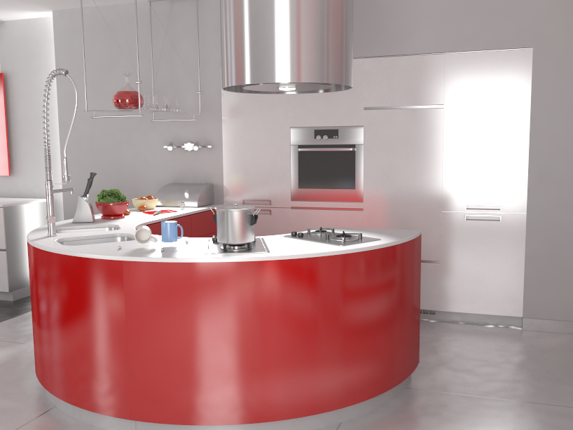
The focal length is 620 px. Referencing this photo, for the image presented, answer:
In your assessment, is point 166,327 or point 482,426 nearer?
point 166,327

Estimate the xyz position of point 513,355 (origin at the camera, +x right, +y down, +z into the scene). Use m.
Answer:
(1.48, 0.91, 4.04)

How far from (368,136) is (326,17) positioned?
2108 millimetres

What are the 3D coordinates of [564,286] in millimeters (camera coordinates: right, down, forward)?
(2002, 513, 4480)

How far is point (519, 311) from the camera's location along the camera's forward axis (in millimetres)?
4597

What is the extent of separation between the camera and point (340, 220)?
195 inches

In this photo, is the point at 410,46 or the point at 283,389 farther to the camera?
the point at 410,46

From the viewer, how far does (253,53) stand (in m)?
2.78

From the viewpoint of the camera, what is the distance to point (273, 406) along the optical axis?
2882 millimetres

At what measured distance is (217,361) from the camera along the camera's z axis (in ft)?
9.25

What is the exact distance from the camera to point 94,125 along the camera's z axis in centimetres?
560

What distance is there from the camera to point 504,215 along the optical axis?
4558mm

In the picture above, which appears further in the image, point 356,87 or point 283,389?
point 356,87

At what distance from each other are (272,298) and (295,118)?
2459mm

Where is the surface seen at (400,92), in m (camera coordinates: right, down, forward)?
(0.86, -0.92, 4.70)

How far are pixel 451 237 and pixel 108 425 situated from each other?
2831 mm

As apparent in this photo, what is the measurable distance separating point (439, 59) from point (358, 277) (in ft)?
7.47

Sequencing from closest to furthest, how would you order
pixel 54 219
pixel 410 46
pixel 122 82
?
pixel 54 219 < pixel 410 46 < pixel 122 82

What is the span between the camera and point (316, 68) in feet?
9.11

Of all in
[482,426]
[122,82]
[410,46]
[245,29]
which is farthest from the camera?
[122,82]

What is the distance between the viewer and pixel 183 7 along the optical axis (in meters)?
5.20

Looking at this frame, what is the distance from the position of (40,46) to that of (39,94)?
45 centimetres

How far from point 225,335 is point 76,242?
1171 millimetres
